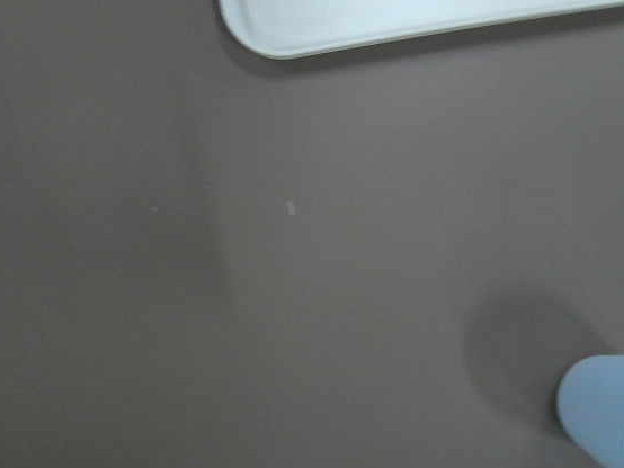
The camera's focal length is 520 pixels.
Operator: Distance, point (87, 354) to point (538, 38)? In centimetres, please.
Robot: 33.9cm
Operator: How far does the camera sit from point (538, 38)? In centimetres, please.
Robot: 33.3cm
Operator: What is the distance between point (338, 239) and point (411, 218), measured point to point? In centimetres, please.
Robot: 4.6cm
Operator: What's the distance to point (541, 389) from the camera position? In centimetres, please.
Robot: 31.1cm
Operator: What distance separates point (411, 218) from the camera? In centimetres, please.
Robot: 31.9cm
